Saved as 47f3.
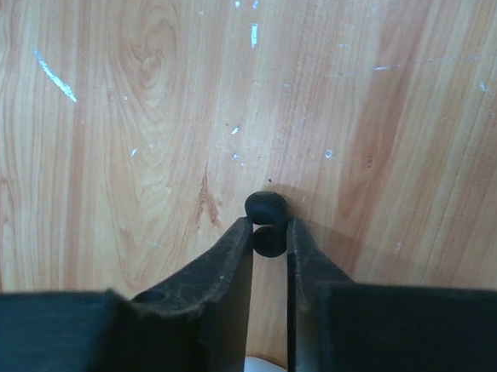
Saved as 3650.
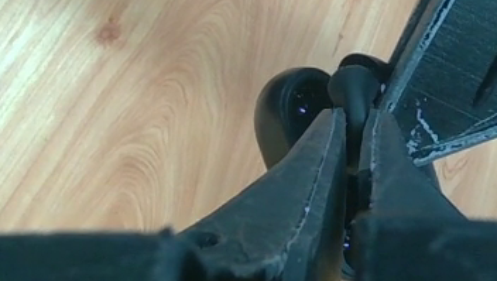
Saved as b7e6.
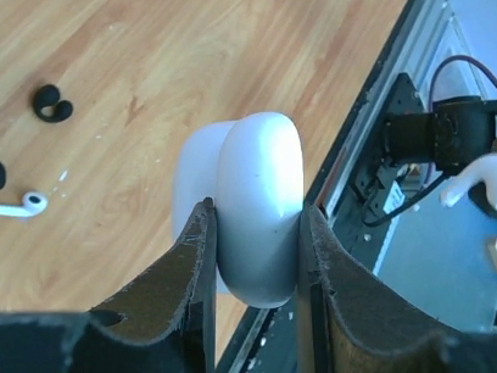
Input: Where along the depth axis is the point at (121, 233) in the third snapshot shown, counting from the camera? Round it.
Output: 40 centimetres.
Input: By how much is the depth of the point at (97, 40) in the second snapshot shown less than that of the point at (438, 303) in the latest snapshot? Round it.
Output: 40 centimetres.
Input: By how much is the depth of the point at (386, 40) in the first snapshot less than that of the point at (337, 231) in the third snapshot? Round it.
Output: 47 centimetres.
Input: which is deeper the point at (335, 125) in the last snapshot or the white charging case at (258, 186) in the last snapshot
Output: The point at (335, 125) in the last snapshot.
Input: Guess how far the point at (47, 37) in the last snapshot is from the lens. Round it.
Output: 35 centimetres.
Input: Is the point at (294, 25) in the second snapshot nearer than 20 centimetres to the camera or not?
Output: No.
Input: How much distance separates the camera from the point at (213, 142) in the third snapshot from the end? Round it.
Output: 16 centimetres.
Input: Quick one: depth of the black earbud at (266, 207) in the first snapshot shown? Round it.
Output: 15 centimetres.
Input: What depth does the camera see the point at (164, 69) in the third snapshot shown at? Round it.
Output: 42 centimetres.
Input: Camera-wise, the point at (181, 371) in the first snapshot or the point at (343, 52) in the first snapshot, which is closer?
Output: The point at (181, 371) in the first snapshot.
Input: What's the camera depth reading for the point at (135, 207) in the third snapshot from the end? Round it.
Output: 18 centimetres.
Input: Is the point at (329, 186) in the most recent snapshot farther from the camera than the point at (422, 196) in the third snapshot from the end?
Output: Yes.
